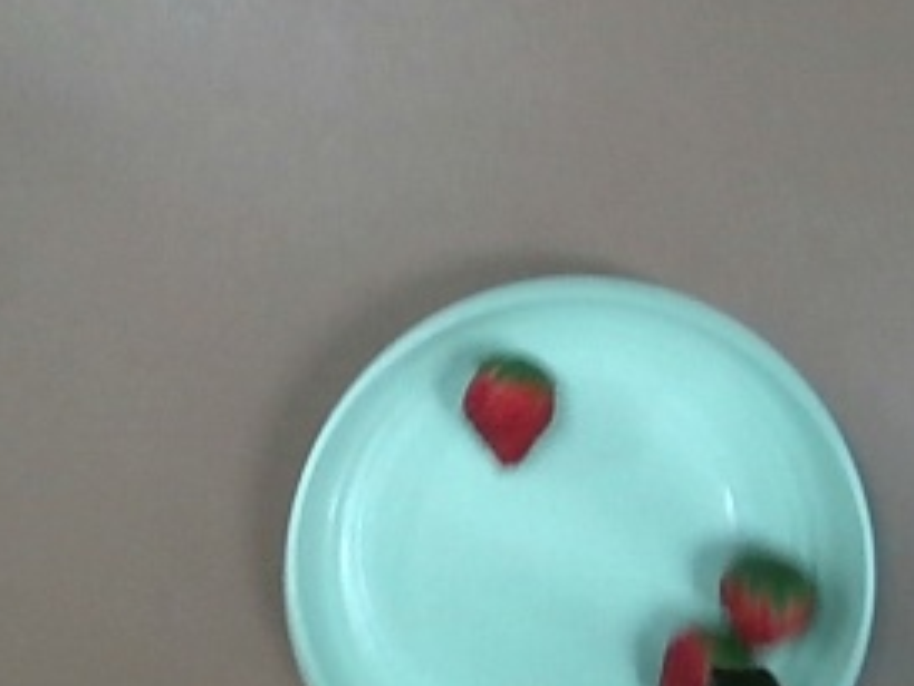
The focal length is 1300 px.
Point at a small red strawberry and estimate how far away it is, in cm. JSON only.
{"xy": [510, 399], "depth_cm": 44.1}
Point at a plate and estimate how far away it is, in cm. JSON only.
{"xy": [480, 610], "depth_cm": 46.0}
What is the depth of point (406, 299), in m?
0.464
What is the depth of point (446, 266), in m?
0.462
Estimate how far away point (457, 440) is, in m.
0.458
